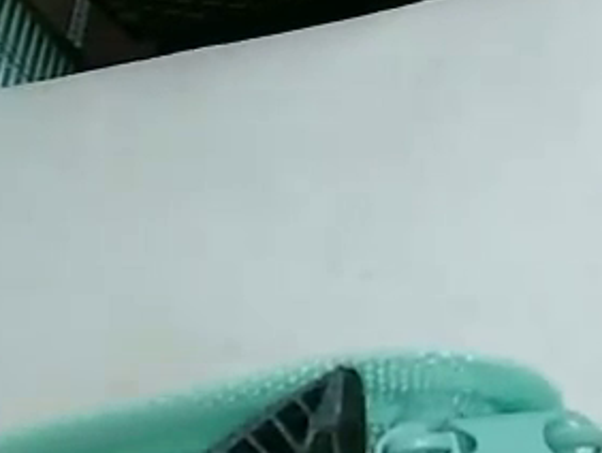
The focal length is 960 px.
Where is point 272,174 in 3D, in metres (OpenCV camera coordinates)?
(-0.011, -0.020, 0.369)

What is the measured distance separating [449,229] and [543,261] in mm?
36

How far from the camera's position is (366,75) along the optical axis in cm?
37.6

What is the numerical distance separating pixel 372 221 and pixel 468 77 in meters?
0.068

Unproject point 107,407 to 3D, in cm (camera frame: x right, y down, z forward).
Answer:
(-6.6, 6.3, 34.5)

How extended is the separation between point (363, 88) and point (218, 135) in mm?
60

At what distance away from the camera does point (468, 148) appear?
1.140 ft

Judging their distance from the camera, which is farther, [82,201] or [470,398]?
[82,201]

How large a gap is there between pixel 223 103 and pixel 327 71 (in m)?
0.044

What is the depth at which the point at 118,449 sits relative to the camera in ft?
0.537

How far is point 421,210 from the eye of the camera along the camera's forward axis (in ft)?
1.123

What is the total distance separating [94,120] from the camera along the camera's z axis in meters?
0.406

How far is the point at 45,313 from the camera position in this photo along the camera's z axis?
0.371 metres

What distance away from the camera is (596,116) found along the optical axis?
1.107ft

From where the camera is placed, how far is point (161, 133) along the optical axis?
0.393 meters

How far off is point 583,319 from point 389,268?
0.070 meters

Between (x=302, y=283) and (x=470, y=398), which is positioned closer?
(x=470, y=398)

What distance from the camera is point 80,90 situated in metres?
0.416

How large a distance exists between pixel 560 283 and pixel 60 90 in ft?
0.738

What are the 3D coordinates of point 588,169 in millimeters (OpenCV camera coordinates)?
(100, -20, 329)
